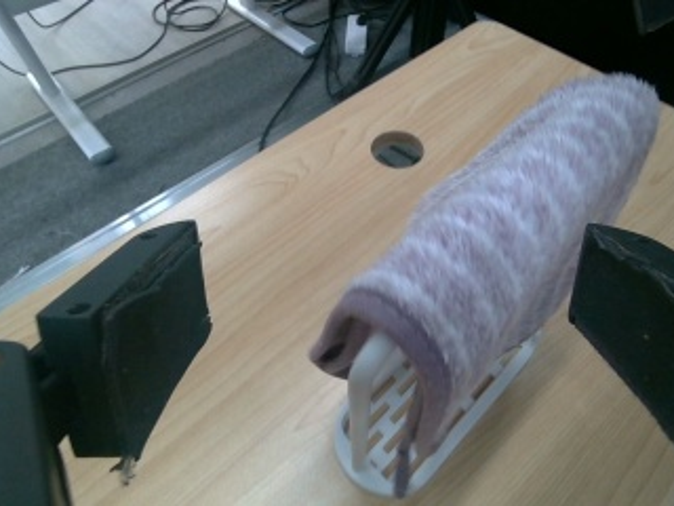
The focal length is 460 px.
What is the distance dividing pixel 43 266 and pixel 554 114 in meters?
1.23

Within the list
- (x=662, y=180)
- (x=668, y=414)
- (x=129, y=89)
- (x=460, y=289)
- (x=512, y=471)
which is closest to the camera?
(x=668, y=414)

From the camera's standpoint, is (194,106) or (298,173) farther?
(194,106)

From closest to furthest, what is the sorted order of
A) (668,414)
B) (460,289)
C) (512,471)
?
(668,414) → (460,289) → (512,471)

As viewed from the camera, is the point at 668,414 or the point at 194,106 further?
the point at 194,106

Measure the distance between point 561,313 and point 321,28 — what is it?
5.430 feet

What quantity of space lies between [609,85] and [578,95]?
18 millimetres

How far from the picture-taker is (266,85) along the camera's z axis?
1516 mm

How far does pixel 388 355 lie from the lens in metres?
0.14

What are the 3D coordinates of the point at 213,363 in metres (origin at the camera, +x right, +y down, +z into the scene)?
(-0.083, 0.075, 0.313)

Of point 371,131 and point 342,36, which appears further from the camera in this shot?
point 342,36

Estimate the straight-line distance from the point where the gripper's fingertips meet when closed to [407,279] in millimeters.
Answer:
22

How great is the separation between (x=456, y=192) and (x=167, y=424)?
0.24 m

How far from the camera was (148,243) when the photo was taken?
0.294 ft

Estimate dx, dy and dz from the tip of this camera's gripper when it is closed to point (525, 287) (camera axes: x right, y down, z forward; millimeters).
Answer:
(42, 9, 27)

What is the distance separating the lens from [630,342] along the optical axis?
0.262 feet

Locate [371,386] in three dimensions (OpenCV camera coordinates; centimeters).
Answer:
(1.2, 4.4, 15.0)

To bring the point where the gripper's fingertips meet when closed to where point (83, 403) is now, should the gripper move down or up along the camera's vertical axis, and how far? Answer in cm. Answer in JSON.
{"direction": "down", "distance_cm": 2.1}

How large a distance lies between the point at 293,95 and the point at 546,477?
1.40 metres

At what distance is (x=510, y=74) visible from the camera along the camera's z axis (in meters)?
0.48

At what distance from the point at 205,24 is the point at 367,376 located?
1885mm

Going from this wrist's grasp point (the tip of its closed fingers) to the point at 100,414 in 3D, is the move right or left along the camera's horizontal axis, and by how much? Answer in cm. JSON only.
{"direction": "left", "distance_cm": 5.2}

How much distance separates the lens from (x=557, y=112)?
0.571 feet

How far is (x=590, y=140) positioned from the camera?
6.46 inches

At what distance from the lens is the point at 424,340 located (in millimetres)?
130

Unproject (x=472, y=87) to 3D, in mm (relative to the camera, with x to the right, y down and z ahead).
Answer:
(143, -174, 472)

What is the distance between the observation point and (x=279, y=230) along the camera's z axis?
376mm
